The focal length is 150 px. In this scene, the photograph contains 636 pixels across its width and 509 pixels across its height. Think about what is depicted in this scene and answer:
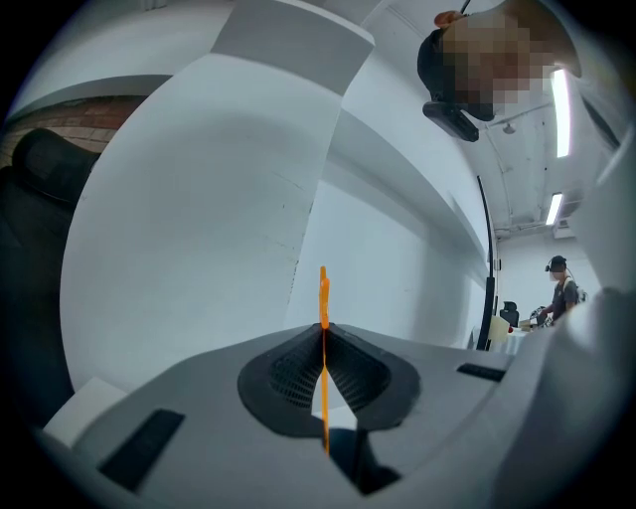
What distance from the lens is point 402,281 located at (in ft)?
2.00

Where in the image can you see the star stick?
[323, 294]

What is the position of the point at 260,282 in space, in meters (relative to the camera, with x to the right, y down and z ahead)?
(-0.078, 0.039, 0.185)

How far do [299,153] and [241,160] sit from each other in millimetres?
95

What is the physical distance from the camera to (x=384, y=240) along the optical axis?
0.57m

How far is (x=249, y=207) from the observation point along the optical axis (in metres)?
0.19

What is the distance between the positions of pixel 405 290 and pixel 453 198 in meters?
0.60

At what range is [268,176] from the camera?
20.0 cm

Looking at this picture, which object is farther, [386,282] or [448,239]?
[448,239]

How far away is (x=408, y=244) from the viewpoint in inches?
25.44

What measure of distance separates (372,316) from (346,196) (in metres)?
0.45

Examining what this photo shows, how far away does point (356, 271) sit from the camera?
0.50 meters

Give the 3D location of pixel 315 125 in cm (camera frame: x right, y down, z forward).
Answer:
(-1.1, -25.3, 24.5)

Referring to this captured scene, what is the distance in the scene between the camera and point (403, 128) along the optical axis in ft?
1.58

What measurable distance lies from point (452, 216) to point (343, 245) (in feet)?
2.26

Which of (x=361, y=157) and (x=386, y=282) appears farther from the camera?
(x=386, y=282)

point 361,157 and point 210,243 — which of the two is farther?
point 361,157

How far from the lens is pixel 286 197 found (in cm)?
21.0
